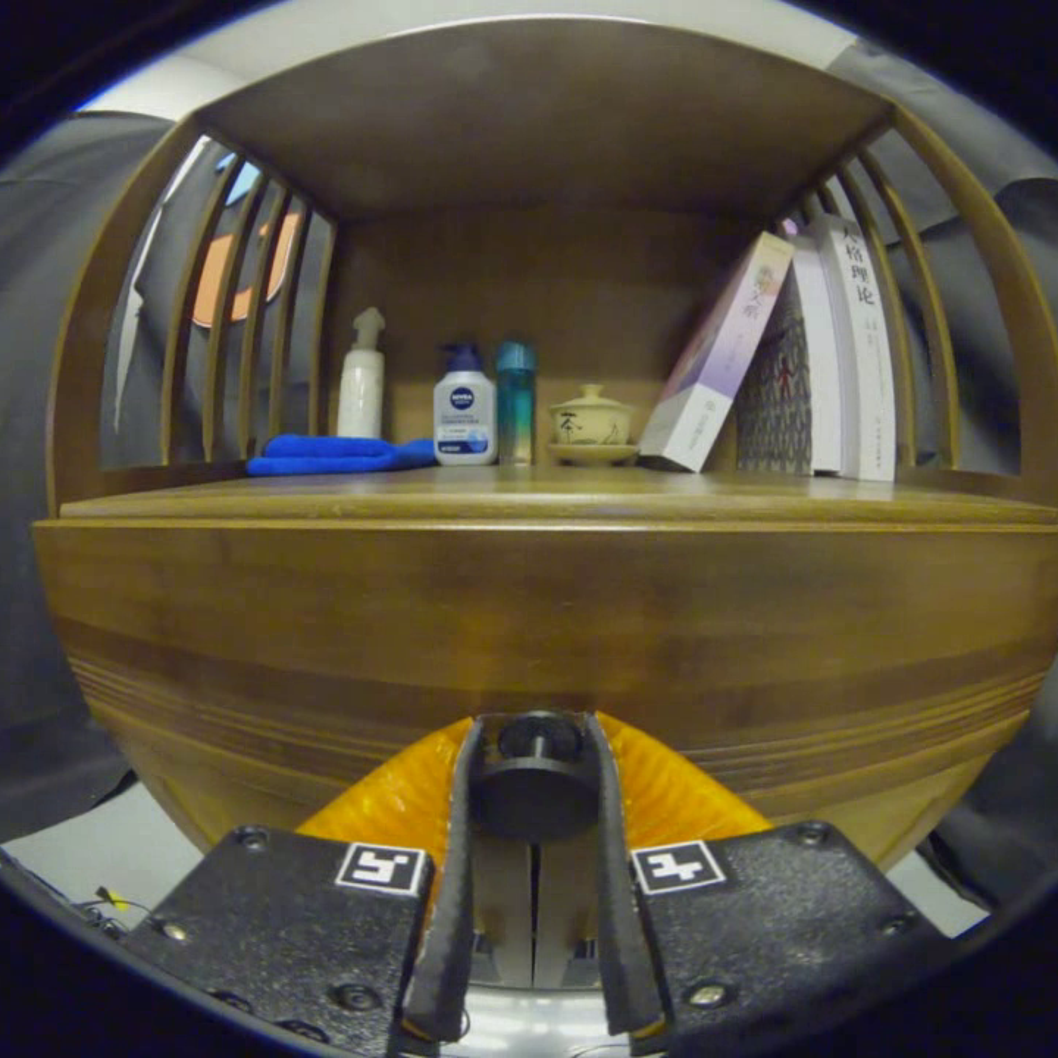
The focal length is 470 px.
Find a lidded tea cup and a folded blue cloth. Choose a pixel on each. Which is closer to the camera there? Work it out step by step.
Lidded tea cup: at (592, 425), depth ≈ 40.8 cm
Folded blue cloth: at (329, 456), depth ≈ 35.7 cm
Compare the depths: 35.7 < 40.8
Answer: folded blue cloth
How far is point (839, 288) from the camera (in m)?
0.266
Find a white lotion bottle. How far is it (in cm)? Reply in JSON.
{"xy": [465, 410], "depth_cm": 44.6}
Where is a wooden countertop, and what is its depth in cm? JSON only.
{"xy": [559, 501], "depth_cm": 13.4}
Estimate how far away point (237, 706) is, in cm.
15.0
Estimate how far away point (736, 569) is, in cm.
13.1
